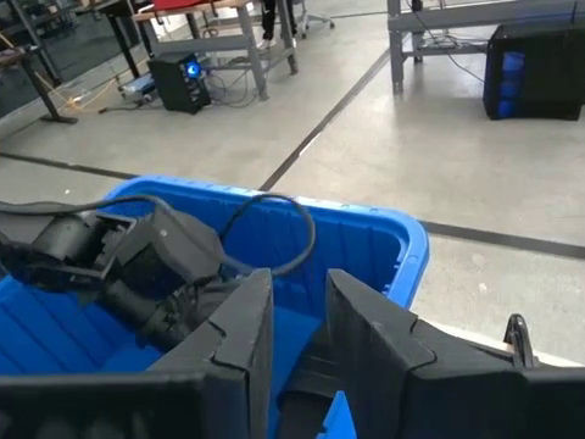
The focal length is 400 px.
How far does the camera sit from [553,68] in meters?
2.233

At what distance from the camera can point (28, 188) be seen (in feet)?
9.973

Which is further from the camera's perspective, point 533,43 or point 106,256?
point 533,43

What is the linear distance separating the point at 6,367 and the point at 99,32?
5.393 meters

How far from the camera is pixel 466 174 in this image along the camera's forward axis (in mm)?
2152

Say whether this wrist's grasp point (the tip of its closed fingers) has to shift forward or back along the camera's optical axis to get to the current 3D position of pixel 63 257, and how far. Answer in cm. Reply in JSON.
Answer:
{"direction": "forward", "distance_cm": 21.8}

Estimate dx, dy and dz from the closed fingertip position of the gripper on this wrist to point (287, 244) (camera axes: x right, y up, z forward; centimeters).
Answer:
(-1.2, -1.3, 38.7)

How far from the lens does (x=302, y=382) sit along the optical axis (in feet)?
1.505

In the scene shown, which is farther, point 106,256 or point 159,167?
point 159,167

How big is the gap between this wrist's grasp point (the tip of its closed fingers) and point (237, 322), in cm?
4.0

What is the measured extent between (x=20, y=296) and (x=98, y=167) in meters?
2.939

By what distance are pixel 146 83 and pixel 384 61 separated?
2.405 metres

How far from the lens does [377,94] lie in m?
3.070

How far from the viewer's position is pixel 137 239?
1.090 ft

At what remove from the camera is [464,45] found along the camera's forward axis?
266.7cm

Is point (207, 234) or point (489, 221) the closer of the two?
point (207, 234)

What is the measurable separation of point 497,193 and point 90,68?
4799mm

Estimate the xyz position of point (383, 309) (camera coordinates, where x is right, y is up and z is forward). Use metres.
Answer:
(0.018, -0.018, 0.082)

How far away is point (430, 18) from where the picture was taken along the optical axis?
100.25 inches

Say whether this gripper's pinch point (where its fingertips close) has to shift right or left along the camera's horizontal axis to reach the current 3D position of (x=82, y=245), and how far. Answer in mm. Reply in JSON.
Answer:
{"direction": "left", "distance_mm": 191}

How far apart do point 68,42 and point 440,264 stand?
485.1 cm

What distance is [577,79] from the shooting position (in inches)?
87.78

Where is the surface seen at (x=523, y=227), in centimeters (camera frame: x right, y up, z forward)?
(101.3, -3.5, 180.6)

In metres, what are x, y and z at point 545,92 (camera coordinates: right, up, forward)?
(1.434, 0.724, 2.327)

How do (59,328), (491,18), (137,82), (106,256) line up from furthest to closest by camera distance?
(137,82)
(491,18)
(59,328)
(106,256)

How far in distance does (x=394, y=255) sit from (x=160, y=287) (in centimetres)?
23.2

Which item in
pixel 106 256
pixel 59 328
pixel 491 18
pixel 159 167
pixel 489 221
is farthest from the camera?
pixel 159 167
